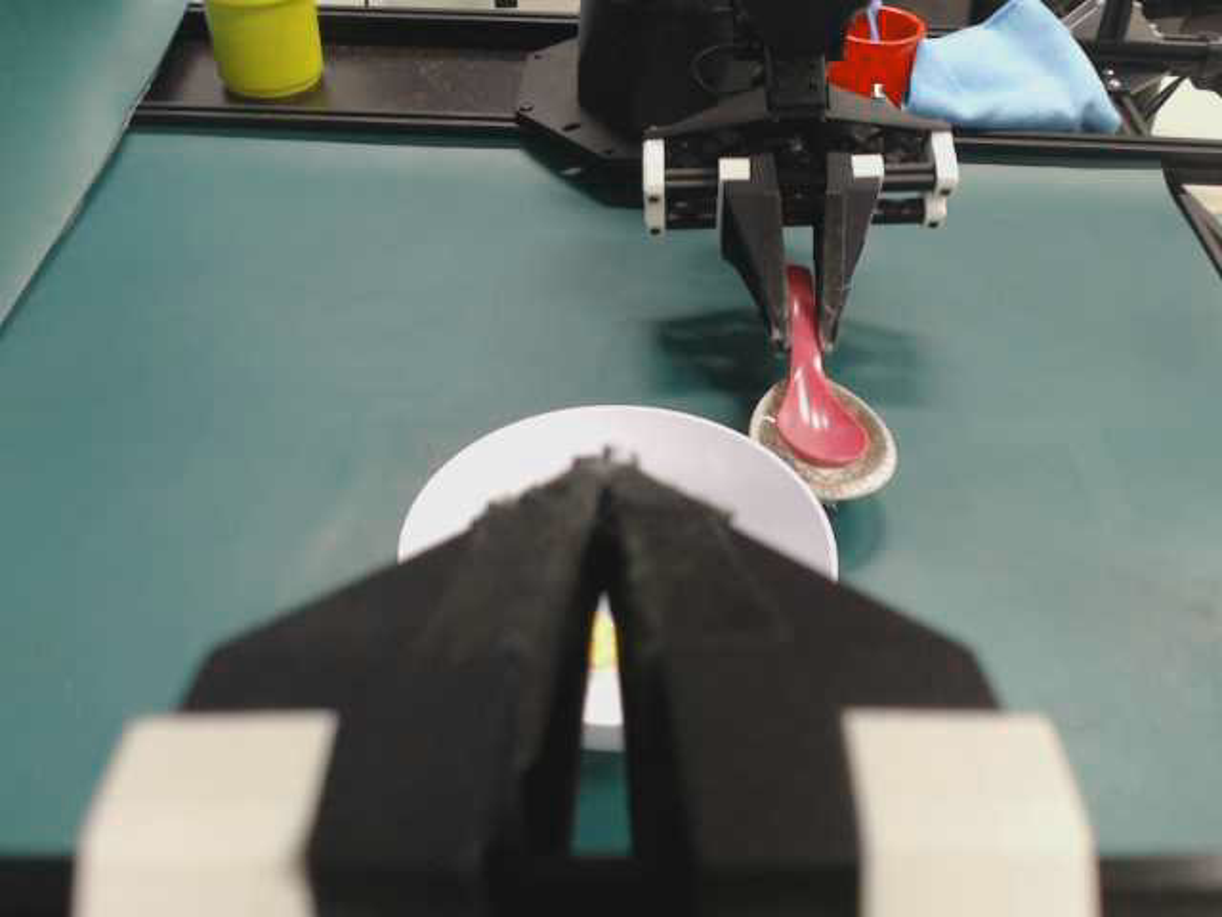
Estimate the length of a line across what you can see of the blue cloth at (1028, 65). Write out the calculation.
True size ≈ 12.5 cm
Edges: (914, 63), (1093, 67)
Apparent size = √((1093 − 914)² + (67 − 63)²) = 179 px
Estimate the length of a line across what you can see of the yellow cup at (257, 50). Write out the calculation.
True size ≈ 7.0 cm
Edges: (214, 50), (321, 50)
Apparent size = 321 − 214 = 107 px
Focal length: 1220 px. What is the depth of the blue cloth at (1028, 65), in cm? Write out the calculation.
Depth = focal length × true size / apparent size = 1220 × 12.5 / 179 = 85.2 cm
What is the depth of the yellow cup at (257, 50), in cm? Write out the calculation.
Depth = focal length × true size / apparent size = 1220 × 7.0 / 107 = 79.8 cm
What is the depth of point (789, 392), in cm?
51.1
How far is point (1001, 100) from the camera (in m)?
0.791
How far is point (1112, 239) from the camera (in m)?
0.693
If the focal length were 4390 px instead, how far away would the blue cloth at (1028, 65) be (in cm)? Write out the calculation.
Depth = focal length × true size / apparent size = 4390 × 12.5 / 179 = 306.6 cm
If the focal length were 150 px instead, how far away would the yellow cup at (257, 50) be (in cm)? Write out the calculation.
Depth = focal length × true size / apparent size = 150 × 7.0 / 107 = 9.8 cm
